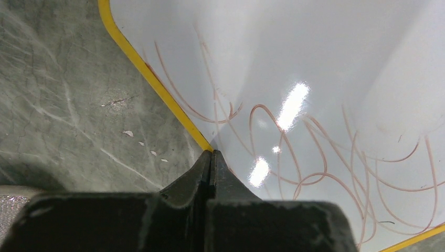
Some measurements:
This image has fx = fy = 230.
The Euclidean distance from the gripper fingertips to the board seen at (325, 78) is 0.08 m.
